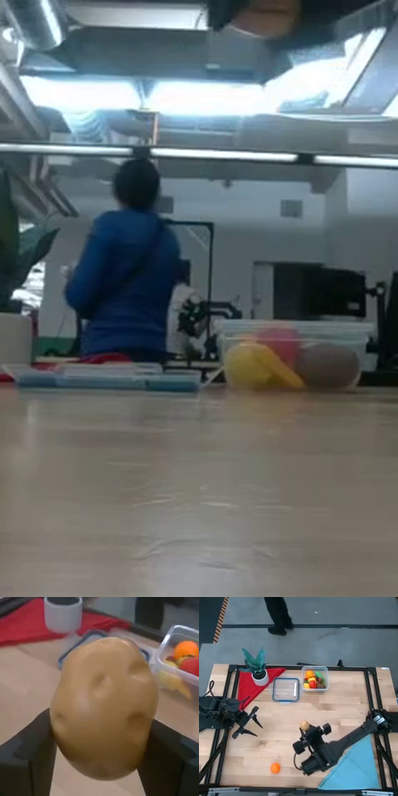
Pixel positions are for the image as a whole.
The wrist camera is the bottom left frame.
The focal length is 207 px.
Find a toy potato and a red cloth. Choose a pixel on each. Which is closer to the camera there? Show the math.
Toy potato: at (104, 707), depth ≈ 7.7 cm
Red cloth: at (21, 626), depth ≈ 54.8 cm
Comparison: 7.7 < 54.8
Closer to the camera: toy potato
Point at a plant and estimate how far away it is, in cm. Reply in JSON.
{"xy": [64, 611], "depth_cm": 50.0}
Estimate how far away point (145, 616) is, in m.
2.380
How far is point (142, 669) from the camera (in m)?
0.082
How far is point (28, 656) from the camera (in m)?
0.471
